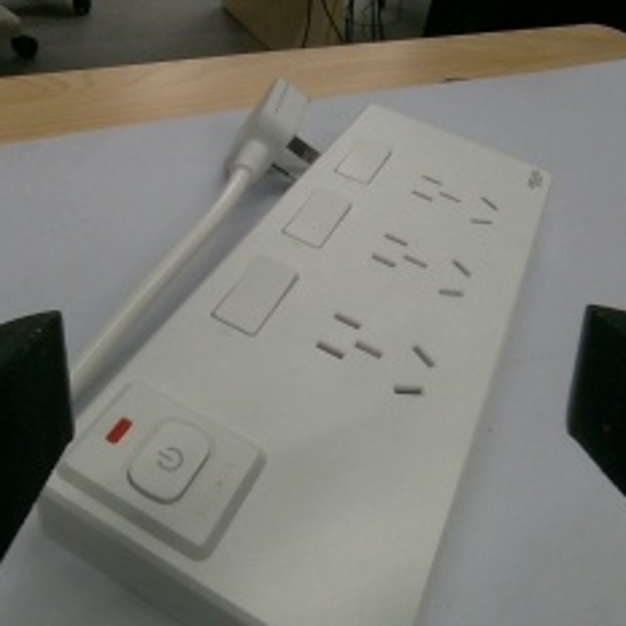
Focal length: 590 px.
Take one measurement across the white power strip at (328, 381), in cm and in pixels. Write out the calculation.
Actual size ~ 8.4 cm
Edges: (169, 320), (471, 437)
Apparent size = sqrt((471 - 169)**2 + (437 - 320)**2) = 324 px
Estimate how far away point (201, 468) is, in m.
0.129
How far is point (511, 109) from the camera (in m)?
0.336
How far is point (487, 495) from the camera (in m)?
0.165
